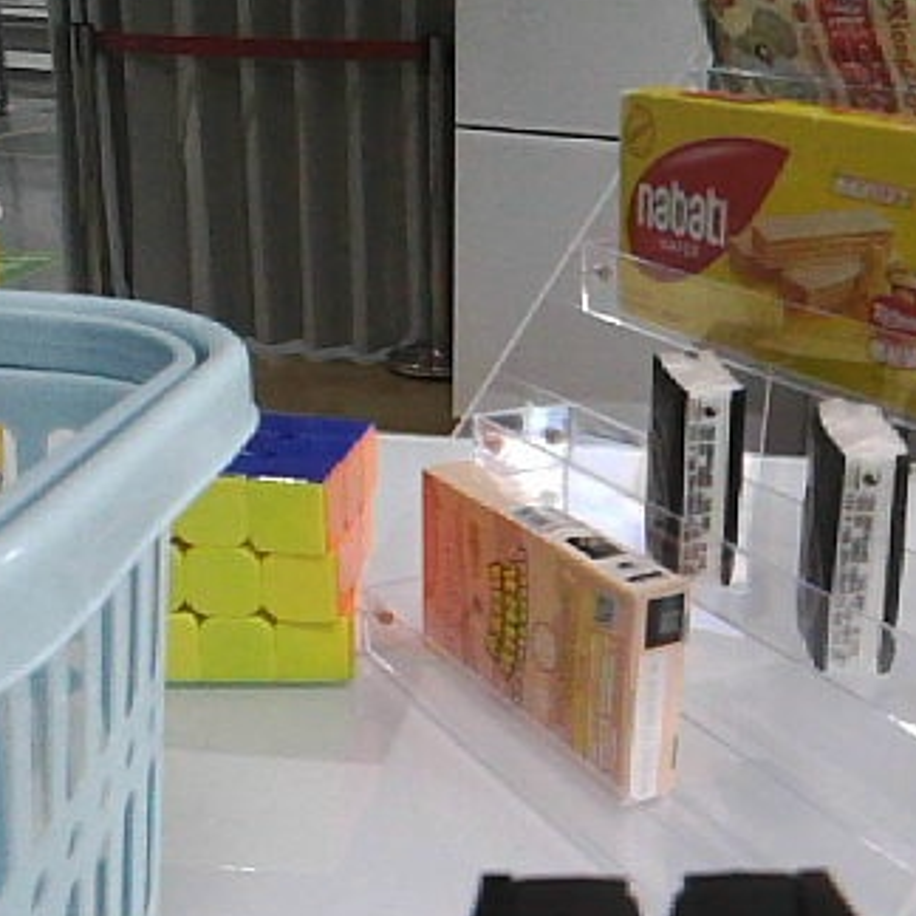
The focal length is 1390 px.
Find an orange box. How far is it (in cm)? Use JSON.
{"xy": [855, 250], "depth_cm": 47.9}
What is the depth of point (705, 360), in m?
0.51
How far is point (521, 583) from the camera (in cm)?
52.2
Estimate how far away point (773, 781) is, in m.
0.53
